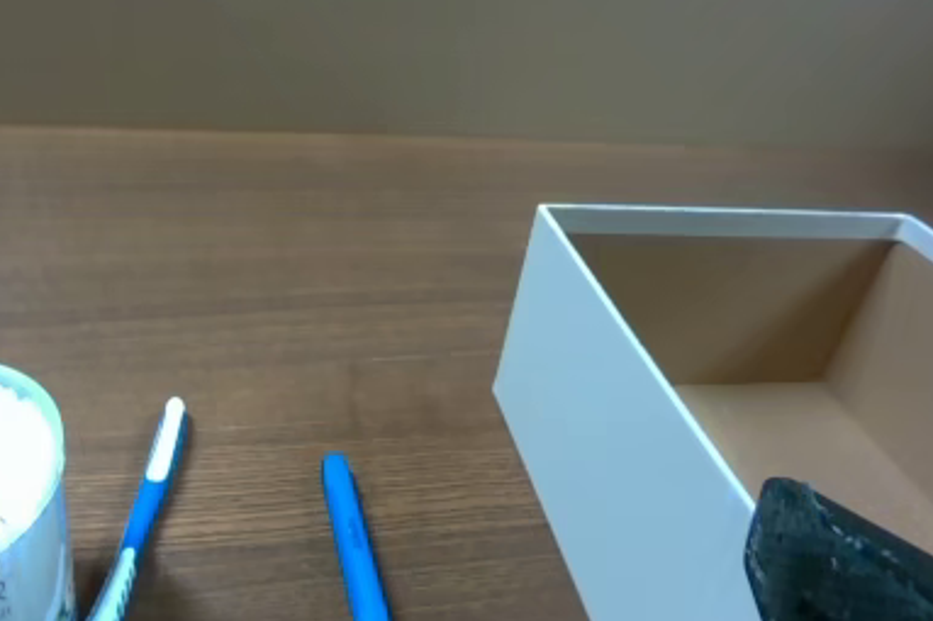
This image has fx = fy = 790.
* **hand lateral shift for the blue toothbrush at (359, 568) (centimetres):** left by 0.5
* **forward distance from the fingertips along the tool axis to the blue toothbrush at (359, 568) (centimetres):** 12.4
